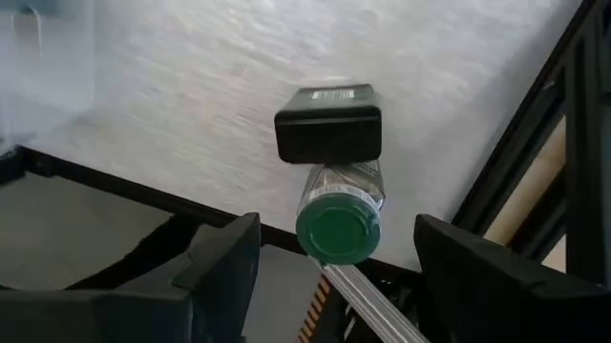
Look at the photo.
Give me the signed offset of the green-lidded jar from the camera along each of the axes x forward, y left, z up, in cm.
[15.6, -1.6, -1.3]
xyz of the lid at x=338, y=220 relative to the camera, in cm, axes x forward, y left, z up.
[15.7, -1.4, -2.4]
